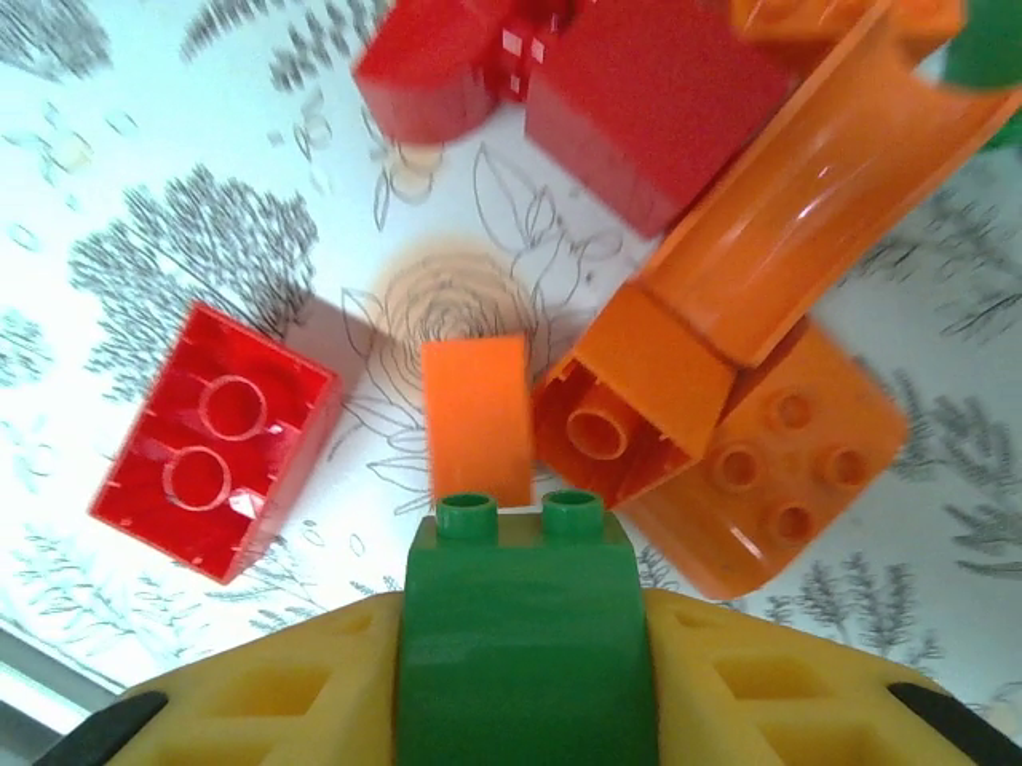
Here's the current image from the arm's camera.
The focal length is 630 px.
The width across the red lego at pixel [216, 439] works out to 1.3 inches.
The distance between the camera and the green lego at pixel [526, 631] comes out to 3.1 inches.
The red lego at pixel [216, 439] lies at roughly 5.1 inches from the camera.
